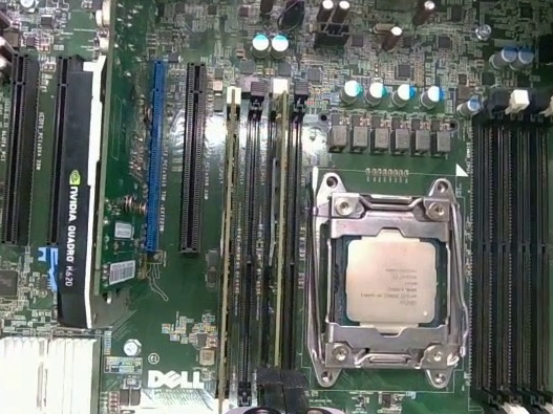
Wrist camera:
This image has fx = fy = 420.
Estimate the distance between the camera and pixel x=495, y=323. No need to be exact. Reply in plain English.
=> The z-distance from the camera to pixel x=495, y=323 is 207 mm.
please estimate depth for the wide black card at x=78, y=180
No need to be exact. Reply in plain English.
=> Along the camera's viewing axis, the wide black card at x=78, y=180 is 128 mm out.
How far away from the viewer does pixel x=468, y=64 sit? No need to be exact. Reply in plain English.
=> The range from the camera to pixel x=468, y=64 is 222 mm.
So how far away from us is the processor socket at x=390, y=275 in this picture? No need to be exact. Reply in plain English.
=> Along the camera's viewing axis, the processor socket at x=390, y=275 is 199 mm out.
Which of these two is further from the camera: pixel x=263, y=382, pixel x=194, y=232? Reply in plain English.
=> Ranking pixel x=263, y=382 and pixel x=194, y=232 by depth, the farther comes out as pixel x=194, y=232.
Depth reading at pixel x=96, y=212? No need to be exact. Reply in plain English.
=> Seen from the camera, pixel x=96, y=212 lies at a depth of 129 mm.
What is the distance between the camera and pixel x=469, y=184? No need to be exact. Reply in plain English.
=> The estimated depth of pixel x=469, y=184 from the camera is 215 mm.
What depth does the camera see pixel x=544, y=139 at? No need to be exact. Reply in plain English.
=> Pixel x=544, y=139 appears at a camera distance of 218 mm.
